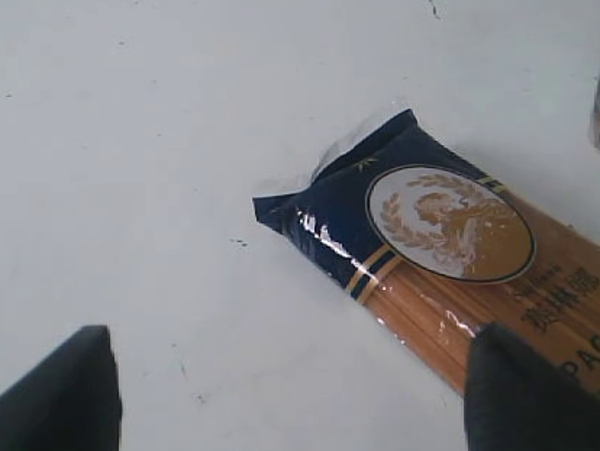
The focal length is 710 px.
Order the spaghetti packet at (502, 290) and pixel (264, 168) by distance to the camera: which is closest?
spaghetti packet at (502, 290)
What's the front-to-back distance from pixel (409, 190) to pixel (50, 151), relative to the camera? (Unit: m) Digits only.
0.094
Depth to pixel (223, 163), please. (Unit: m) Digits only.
0.369
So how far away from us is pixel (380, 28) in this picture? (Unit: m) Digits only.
0.448
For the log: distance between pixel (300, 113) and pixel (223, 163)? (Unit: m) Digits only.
0.055
